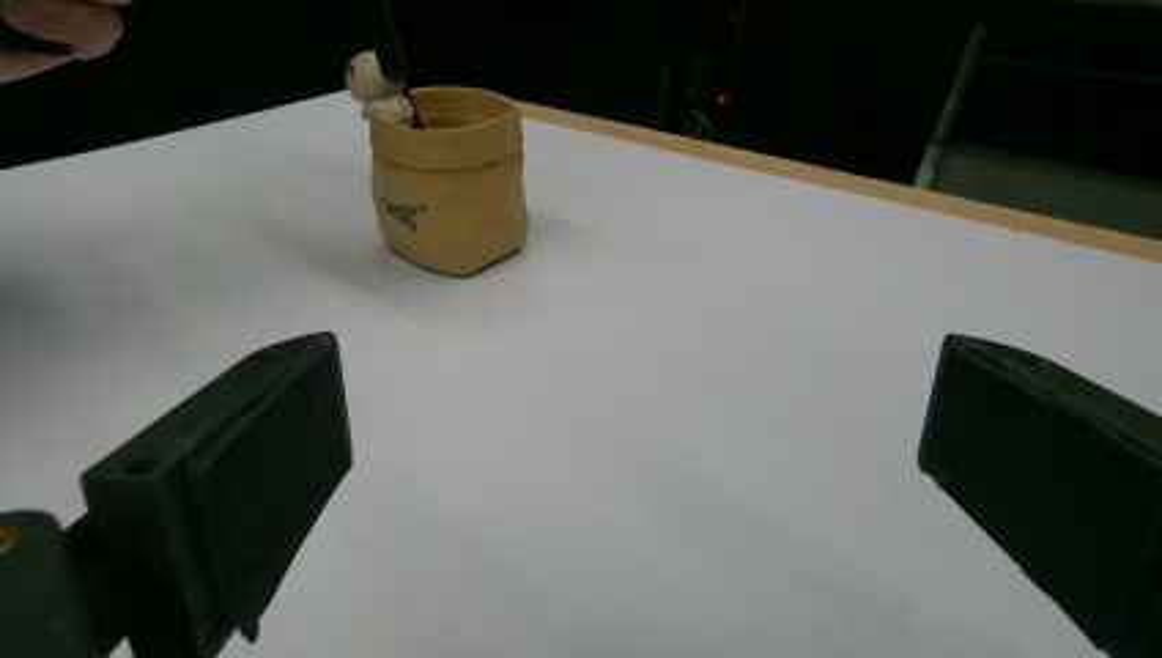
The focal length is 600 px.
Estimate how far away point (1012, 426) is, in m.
0.07
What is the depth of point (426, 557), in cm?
17.5
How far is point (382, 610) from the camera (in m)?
0.16
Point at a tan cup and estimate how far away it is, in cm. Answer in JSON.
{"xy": [450, 165], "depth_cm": 27.4}
